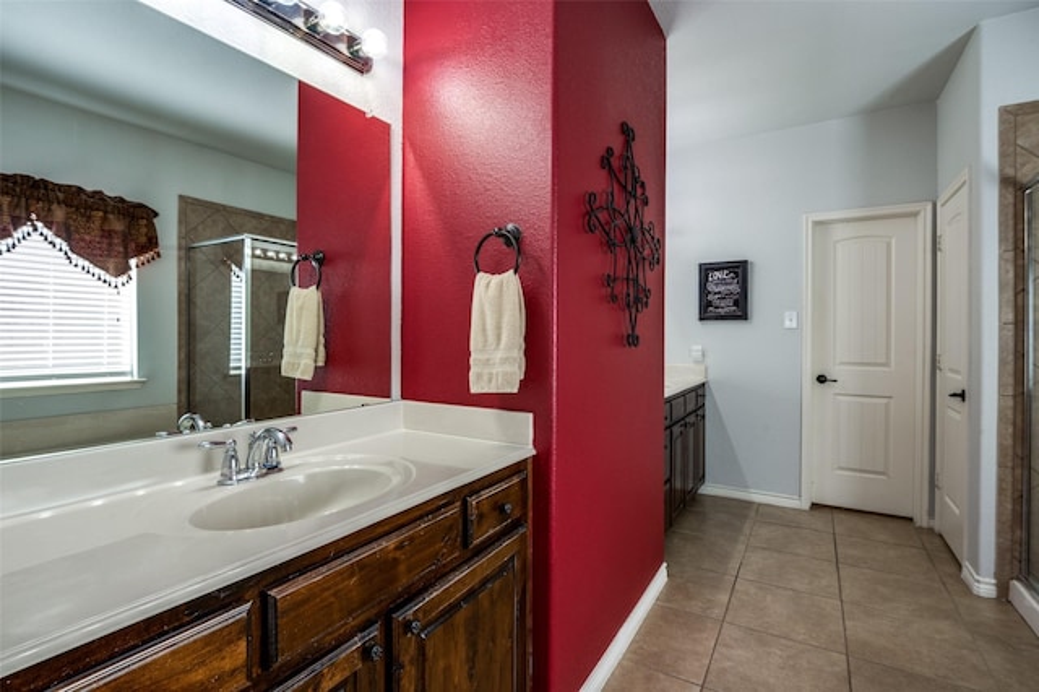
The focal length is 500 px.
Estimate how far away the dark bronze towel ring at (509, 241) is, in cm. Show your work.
Endpoints: (514, 224), (515, 272)
Real size ≈ 14.5 cm
Size in the image = √((515 − 514)² + (272 − 224)²) = 48 px
Depth = focal length × real size ÷ size in the image = 500 × 14.5 ÷ 48 = 151.0 cm
